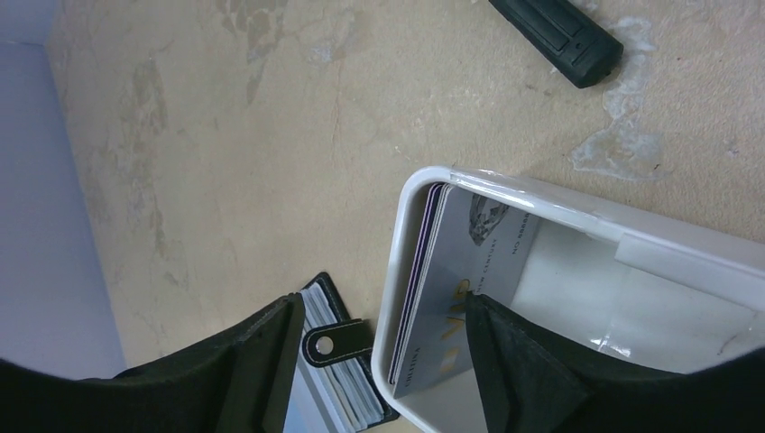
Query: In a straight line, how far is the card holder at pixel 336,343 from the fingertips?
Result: ~9 cm
